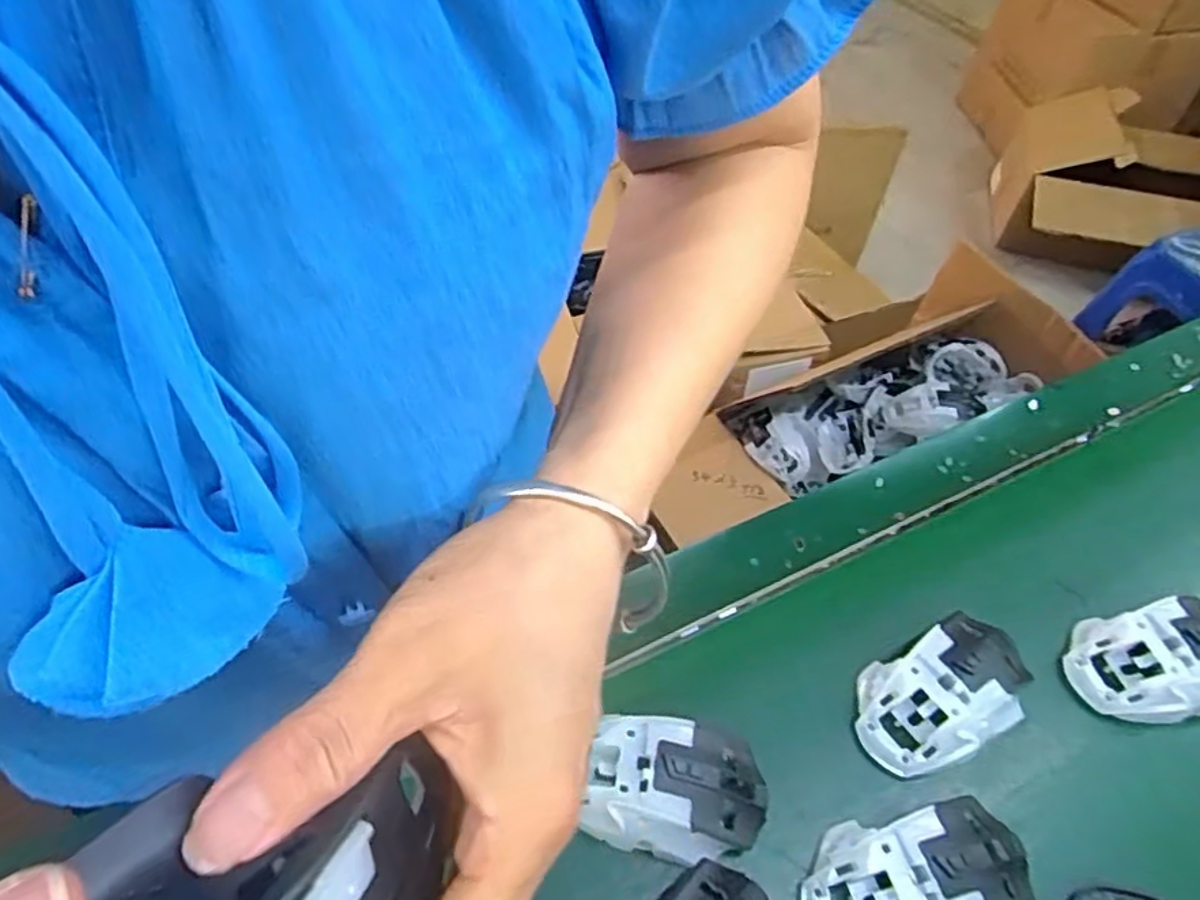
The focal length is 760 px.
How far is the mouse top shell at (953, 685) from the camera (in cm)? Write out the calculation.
Opposite edges: (859, 744), (1016, 647)
Physical span ≈ 10.7 cm
Span in pixels = √((1016 - 859)² + (744 - 647)²) = 185 px
Depth = focal length · physical span / span in pixels = 760 · 10.7 / 185 = 44.0 cm
